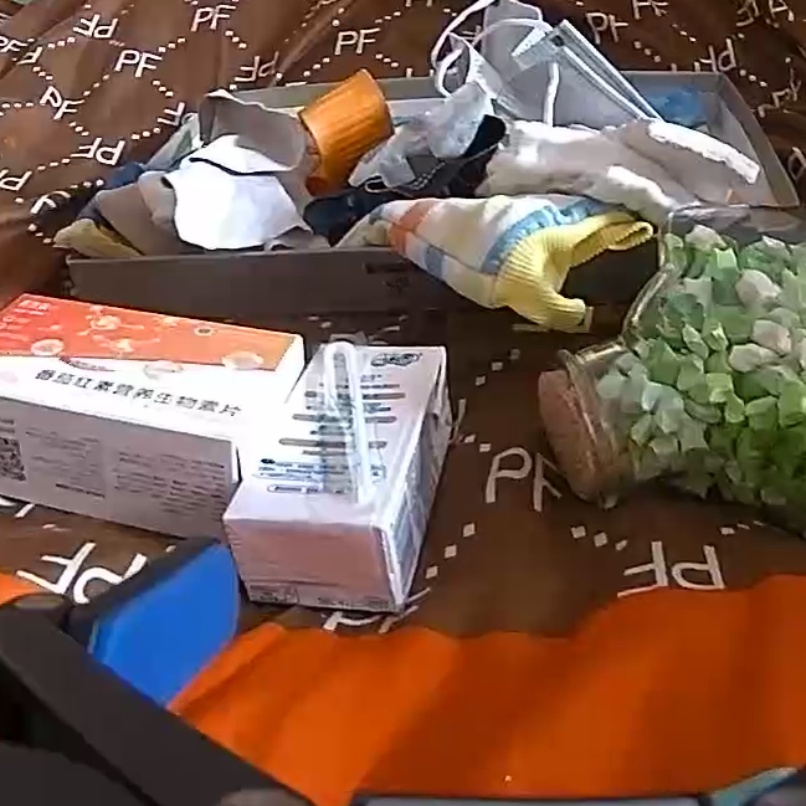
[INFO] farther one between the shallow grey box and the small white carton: shallow grey box
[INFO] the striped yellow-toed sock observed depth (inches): 14
